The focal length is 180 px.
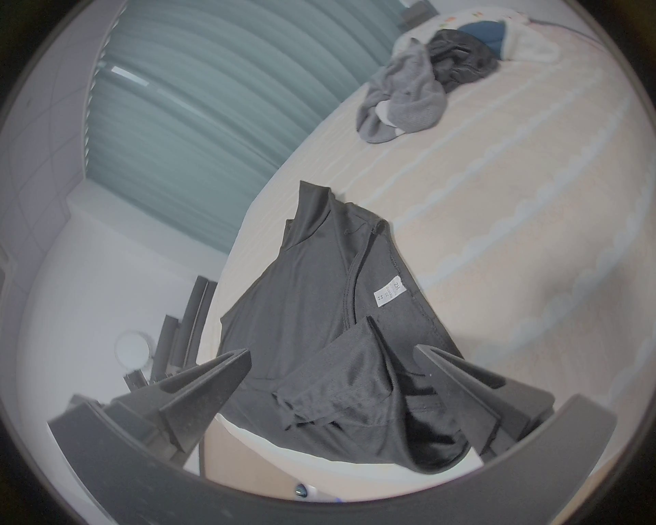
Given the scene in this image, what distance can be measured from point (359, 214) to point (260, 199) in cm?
109.6

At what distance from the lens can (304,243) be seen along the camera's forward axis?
0.324 meters

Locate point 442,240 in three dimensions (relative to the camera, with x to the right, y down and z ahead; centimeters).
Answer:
(10.8, -2.0, 14.7)

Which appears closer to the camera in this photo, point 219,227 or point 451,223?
point 451,223

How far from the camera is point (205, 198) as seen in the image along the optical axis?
5.579ft

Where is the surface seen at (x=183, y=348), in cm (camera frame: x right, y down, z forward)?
(-167.0, 99.9, 157.1)

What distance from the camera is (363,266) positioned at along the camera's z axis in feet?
0.659

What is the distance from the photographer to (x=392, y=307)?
0.156 meters

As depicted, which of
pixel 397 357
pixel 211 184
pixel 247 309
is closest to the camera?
pixel 397 357

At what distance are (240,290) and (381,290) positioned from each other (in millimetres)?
506

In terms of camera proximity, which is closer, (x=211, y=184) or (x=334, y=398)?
(x=334, y=398)

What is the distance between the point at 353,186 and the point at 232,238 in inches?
94.57

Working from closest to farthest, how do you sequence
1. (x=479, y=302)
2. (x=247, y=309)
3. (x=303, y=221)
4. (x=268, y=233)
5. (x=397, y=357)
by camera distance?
(x=479, y=302) < (x=397, y=357) < (x=303, y=221) < (x=247, y=309) < (x=268, y=233)

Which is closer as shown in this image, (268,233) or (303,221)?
(303,221)

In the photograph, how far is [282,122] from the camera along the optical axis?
1181 mm

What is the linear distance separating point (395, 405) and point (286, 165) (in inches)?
48.58

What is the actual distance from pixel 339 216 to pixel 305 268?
0.330ft

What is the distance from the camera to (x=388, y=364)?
0.431ft

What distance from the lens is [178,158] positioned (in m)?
1.271

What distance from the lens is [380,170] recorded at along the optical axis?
0.263 meters

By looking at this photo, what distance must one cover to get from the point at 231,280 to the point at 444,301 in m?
0.769

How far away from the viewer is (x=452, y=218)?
0.482ft

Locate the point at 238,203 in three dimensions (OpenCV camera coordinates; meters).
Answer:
(-0.995, -0.665, 1.805)
